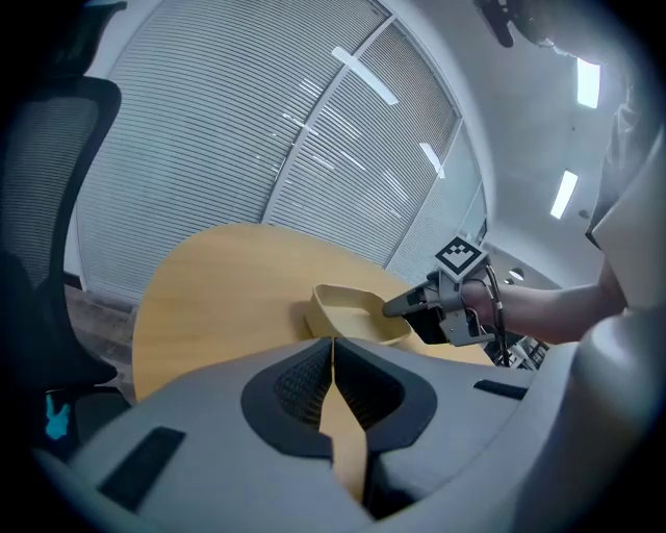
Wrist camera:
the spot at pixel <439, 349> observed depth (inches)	15
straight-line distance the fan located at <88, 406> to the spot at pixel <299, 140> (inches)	not found
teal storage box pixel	not found
